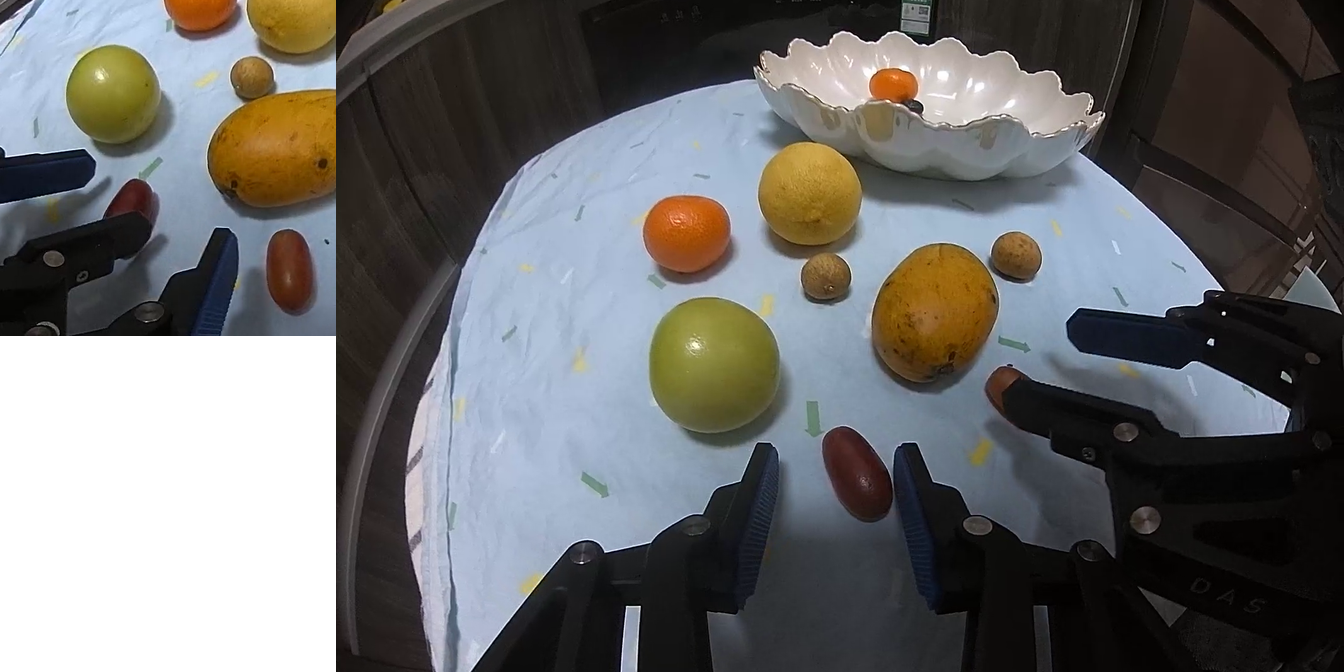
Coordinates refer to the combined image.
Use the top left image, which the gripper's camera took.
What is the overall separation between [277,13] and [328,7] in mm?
27

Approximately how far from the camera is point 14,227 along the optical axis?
201mm

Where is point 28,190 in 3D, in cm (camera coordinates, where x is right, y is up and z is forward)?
(-6.2, -1.0, 16.3)

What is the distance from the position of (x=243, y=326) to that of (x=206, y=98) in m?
0.120

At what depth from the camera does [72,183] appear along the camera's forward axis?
178mm

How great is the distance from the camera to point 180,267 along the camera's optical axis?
0.522 feet

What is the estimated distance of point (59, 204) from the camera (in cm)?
19.8

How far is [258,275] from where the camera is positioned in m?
0.146

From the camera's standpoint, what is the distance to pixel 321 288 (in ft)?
0.439

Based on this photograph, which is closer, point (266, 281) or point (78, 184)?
point (266, 281)

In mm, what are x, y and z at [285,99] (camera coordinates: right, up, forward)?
(47, 27, 150)

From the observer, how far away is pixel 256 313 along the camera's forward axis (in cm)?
13.8

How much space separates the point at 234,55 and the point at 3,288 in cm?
18.0

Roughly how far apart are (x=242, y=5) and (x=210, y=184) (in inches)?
5.55

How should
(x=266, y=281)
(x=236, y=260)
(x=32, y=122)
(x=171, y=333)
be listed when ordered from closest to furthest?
(x=171, y=333) → (x=236, y=260) → (x=266, y=281) → (x=32, y=122)

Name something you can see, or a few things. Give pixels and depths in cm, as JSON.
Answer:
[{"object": "dark red date", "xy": [132, 199], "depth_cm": 16.9}, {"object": "yellow citrus", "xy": [297, 3], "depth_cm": 17.3}, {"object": "green apple", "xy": [113, 94], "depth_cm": 17.7}, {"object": "mango", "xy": [294, 146], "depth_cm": 13.6}]

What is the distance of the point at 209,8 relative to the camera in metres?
0.222

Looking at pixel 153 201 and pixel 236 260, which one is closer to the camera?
pixel 236 260
